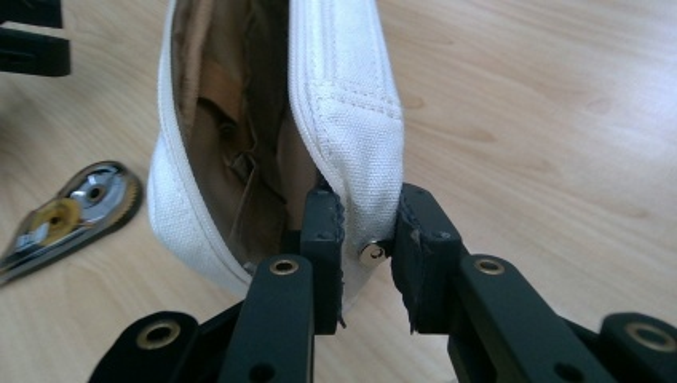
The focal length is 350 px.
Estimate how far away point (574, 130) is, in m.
0.20
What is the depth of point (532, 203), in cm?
18.6
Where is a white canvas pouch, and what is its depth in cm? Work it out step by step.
Pixel: (302, 67)
Endpoints: (161, 134), (401, 156)
Size in pixels = sqrt((401 - 161)^2 + (156 - 134)^2) = 241 px
Physical size ≈ 6.2 cm
Depth = focal length * physical size / size in pixels = 350 * 6.2 / 241 = 9.0 cm
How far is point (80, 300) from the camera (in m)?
0.19
